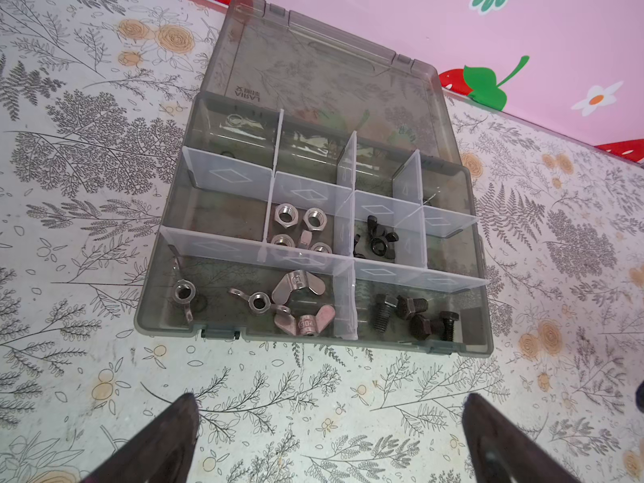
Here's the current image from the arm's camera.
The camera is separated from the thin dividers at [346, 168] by 283 mm.
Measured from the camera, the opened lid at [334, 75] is 375 mm away.
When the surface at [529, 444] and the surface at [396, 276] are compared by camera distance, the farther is the surface at [396, 276].
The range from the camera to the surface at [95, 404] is 200 mm.
